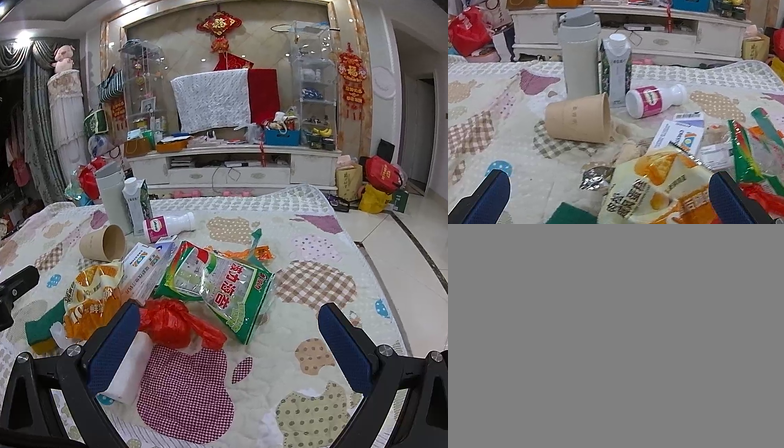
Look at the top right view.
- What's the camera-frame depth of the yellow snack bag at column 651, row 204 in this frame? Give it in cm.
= 18.4
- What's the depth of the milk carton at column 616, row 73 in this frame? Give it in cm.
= 40.0
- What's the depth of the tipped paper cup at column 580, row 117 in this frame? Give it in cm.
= 31.5
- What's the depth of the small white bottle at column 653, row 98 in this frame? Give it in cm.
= 38.8
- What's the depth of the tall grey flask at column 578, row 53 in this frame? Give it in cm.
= 38.5
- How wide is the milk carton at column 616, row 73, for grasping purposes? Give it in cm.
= 5.0
